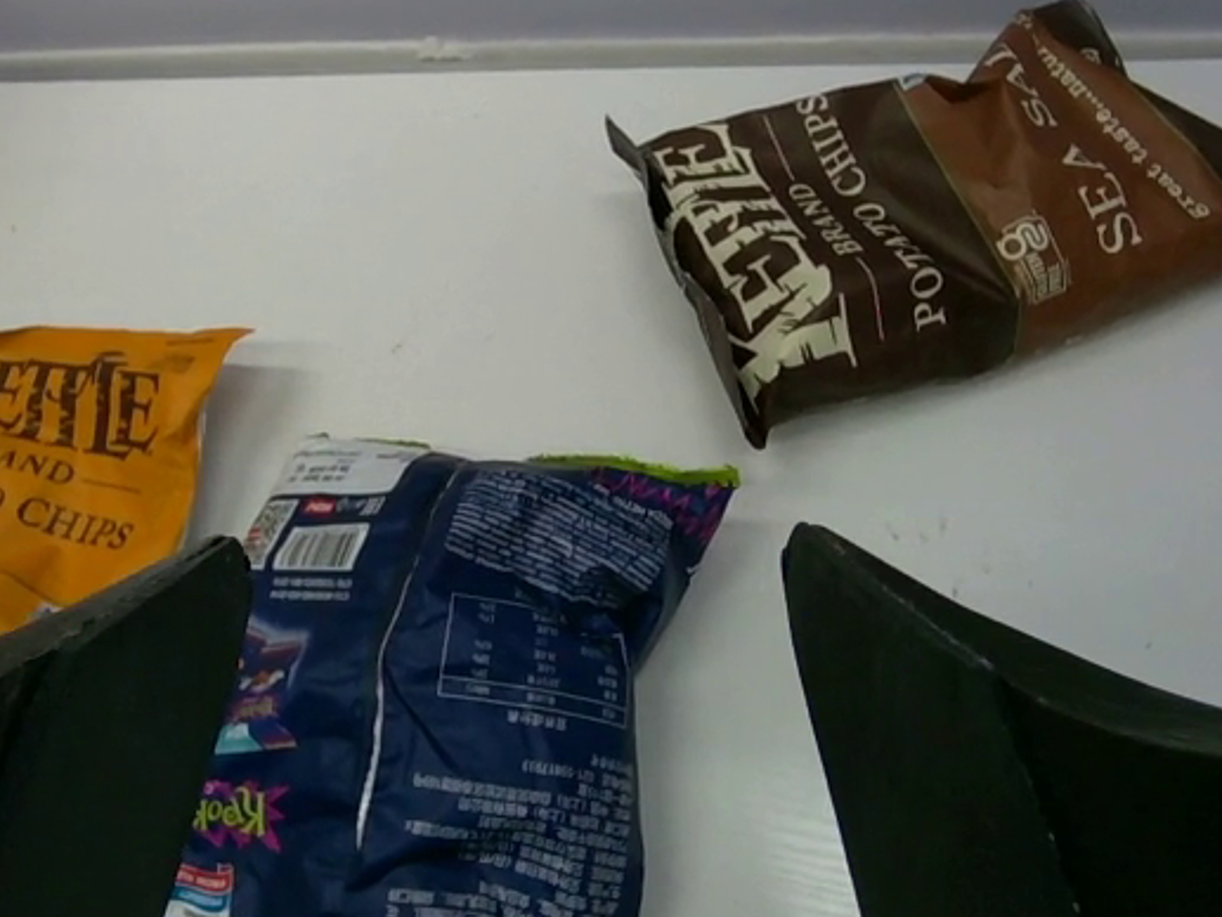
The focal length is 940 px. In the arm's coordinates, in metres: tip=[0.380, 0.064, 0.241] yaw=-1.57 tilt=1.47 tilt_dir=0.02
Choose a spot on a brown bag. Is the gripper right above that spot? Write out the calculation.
Brown bag: at (946, 211)
Going straight down, the gripper lands at: (639, 802)
Error right in the image ≈ 0.137 m
Error up in the image ≈ 0.205 m
Image right, in the arm's axes = (cos(yaw), sin(yaw)) = (cos(-1.57), sin(-1.57)) = (0.001, -1.000)
Image up, in the arm's axes = (-sin(yaw), cos(yaw)) = (1.000, 0.001)
Move = error right × image right + error up × image up = 0.137 × (0.001, -1.000) + 0.205 × (1.000, 0.001) = (0.205, -0.137) m
New position = tip + move = (0.380, 0.064) + (0.205, -0.137) = (0.585, -0.073) m
Distance to move = √(0.205² + (-0.137)²) = 0.247 m
Lined up (within 0.02 m)? 0.247 ≥ 0.02, so no
